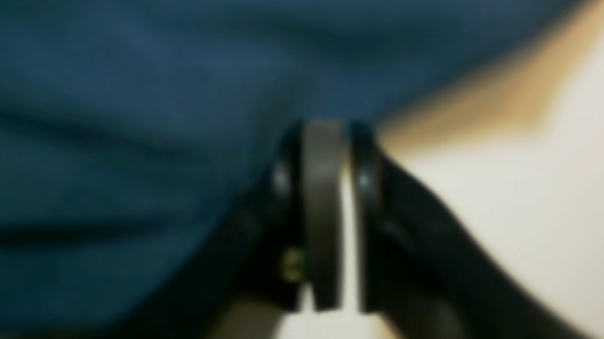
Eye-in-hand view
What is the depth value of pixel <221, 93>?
Approximately 0.140 m.
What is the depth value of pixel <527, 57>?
Approximately 0.140 m.
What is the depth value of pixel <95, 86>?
Approximately 0.143 m.
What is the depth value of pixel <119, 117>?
Approximately 0.141 m.
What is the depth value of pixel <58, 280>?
Approximately 0.151 m.
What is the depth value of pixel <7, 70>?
Approximately 0.145 m.
